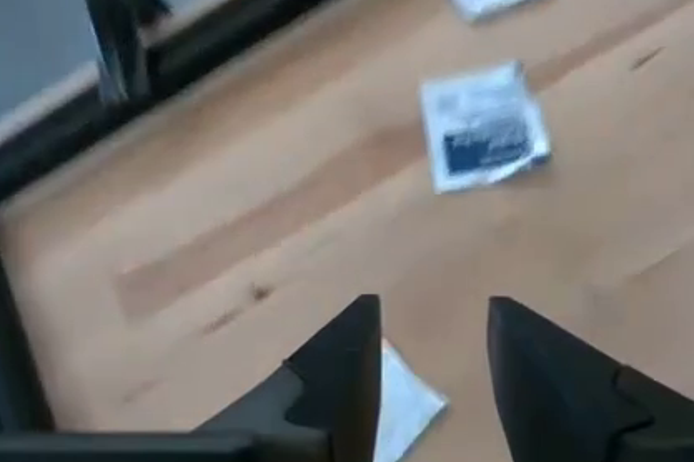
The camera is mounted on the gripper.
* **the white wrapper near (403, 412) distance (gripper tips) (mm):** 125
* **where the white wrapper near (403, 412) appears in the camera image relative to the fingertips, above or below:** below
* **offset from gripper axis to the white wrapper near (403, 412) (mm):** left 5, then down 90
